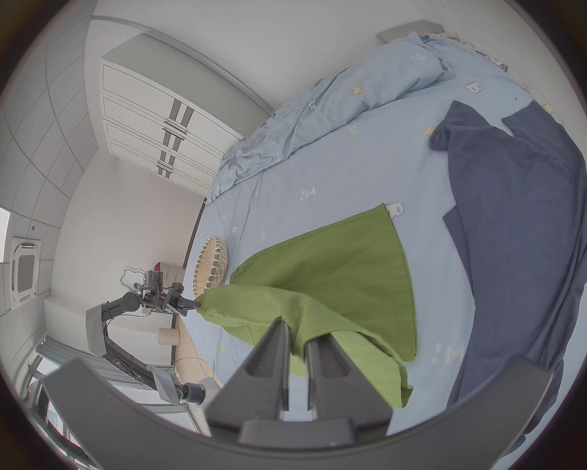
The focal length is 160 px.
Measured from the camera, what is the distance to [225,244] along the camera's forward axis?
700 mm

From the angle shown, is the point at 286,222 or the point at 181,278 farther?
the point at 181,278

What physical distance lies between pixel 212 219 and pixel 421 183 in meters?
1.120

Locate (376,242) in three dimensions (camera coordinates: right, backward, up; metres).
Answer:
(0.147, -0.259, -0.013)

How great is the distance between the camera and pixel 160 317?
2.505m

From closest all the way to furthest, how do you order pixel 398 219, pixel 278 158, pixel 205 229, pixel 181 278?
pixel 398 219 < pixel 278 158 < pixel 205 229 < pixel 181 278

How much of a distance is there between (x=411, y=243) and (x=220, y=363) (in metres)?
0.683

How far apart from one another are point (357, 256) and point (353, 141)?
308mm

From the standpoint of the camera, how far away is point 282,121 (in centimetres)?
62.1

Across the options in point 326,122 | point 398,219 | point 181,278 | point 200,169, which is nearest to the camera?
point 398,219

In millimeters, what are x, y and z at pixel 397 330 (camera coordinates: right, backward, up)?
(155, -186, -141)

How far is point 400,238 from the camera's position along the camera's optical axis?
0.770ft

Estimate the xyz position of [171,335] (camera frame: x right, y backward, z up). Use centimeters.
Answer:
(-233.1, -227.9, -192.0)

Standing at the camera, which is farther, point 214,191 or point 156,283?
point 214,191

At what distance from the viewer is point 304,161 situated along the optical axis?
49.8 cm

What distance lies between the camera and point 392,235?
0.244m

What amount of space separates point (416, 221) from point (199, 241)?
1.250 metres

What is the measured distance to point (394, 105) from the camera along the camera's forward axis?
1.004 feet

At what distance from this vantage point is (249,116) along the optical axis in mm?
1209

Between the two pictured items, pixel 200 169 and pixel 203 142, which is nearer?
pixel 203 142

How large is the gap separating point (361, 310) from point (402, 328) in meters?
0.071

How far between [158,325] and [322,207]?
404.6 cm

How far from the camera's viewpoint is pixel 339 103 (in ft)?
1.302
